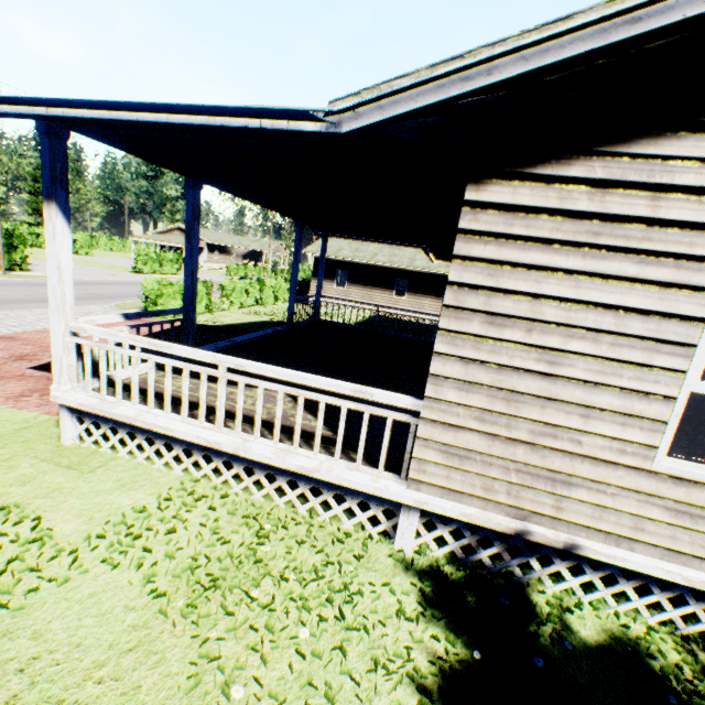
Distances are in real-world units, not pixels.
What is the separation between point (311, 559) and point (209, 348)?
18.5 ft

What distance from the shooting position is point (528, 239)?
311 cm

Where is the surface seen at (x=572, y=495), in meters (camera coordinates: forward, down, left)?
(3.42, 1.39, -2.13)

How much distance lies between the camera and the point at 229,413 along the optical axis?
5195 millimetres

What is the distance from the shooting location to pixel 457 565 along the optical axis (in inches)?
155

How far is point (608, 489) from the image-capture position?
3328mm

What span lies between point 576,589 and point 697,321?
9.50 feet

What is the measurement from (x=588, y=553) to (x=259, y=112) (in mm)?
4983

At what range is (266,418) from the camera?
523 centimetres

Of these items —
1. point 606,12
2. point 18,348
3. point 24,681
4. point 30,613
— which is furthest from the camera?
point 18,348

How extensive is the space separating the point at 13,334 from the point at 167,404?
11769 millimetres

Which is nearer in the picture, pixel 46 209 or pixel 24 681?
pixel 24 681

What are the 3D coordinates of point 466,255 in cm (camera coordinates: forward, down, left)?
(326, -90, -105)

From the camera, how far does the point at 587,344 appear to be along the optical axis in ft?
10.3

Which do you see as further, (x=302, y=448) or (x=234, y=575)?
(x=302, y=448)

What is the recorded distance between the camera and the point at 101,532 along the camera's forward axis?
3.68 meters

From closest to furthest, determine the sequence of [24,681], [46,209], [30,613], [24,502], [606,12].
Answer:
1. [606,12]
2. [24,681]
3. [30,613]
4. [24,502]
5. [46,209]

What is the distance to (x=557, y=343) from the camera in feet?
10.5

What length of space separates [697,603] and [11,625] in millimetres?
6008

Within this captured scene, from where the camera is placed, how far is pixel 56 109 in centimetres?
350

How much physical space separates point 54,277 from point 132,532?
338cm

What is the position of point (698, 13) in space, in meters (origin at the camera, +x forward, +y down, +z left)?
(2.18, -2.09, -2.14)

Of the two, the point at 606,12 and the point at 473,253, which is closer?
the point at 606,12
